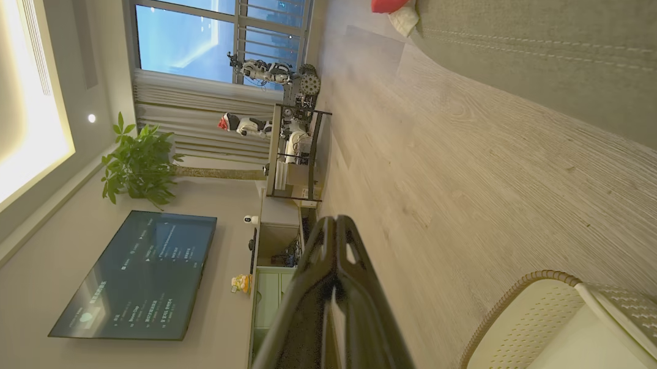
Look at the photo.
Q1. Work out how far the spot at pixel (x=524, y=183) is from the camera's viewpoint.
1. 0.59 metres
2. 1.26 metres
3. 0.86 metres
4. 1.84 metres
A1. 1

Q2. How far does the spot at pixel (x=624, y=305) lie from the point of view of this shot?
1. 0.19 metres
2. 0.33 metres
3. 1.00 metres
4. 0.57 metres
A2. 2

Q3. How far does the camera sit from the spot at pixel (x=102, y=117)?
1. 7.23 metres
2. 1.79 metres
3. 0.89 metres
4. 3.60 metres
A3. 4

